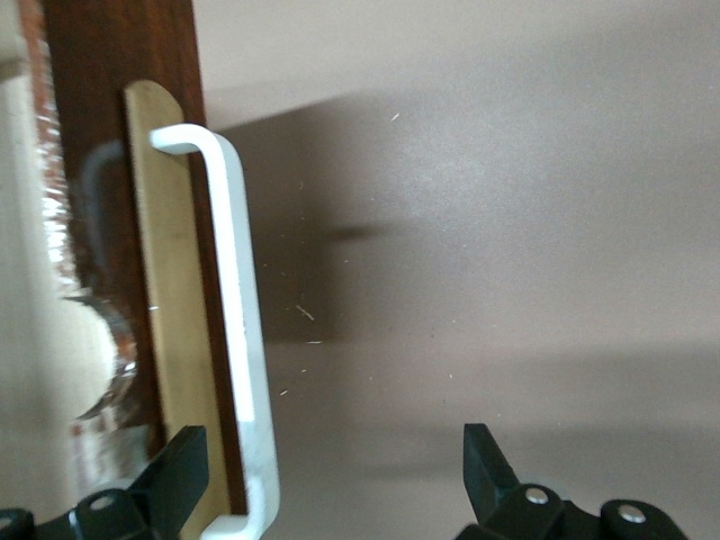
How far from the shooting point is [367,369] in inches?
12.10

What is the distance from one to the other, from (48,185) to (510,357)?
24.8 centimetres

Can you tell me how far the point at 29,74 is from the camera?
13.8 cm

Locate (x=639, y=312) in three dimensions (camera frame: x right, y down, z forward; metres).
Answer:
(0.157, 0.021, 0.246)

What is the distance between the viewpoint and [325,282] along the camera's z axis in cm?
31.3

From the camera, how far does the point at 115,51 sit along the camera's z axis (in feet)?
0.528

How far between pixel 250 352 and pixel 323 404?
176 mm

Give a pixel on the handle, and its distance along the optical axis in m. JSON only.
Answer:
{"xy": [239, 326], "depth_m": 0.158}

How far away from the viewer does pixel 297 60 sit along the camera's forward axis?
0.309 m

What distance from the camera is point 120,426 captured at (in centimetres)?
14.2

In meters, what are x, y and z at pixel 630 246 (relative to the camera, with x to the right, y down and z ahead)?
(0.152, -0.016, 0.246)

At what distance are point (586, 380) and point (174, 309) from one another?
0.756ft

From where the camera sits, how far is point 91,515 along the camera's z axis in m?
0.100

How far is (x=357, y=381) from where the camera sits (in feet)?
1.018

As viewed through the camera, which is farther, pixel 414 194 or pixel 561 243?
pixel 414 194

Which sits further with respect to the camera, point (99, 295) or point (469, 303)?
point (469, 303)

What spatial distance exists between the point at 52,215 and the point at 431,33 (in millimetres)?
241

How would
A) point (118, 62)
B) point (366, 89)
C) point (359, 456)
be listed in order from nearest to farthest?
1. point (118, 62)
2. point (366, 89)
3. point (359, 456)
